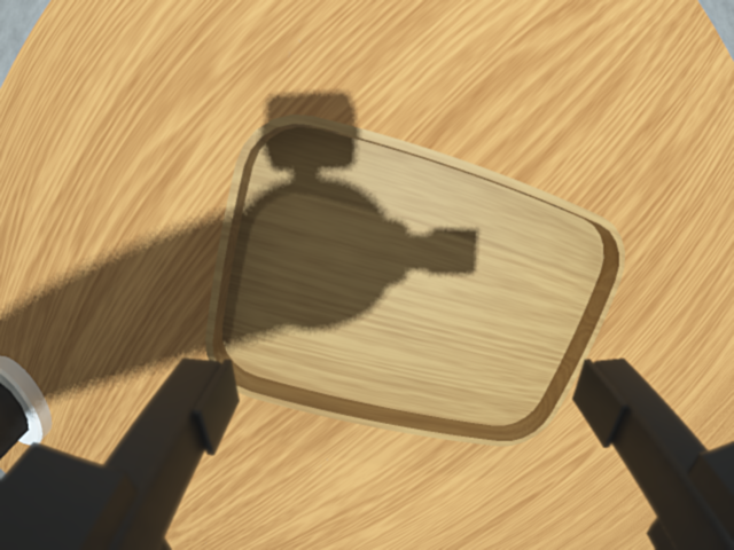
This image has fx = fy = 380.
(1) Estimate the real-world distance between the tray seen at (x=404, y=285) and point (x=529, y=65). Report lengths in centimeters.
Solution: 14.9
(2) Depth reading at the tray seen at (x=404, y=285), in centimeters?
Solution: 21.6
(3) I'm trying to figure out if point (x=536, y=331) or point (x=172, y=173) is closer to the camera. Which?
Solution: point (x=172, y=173)
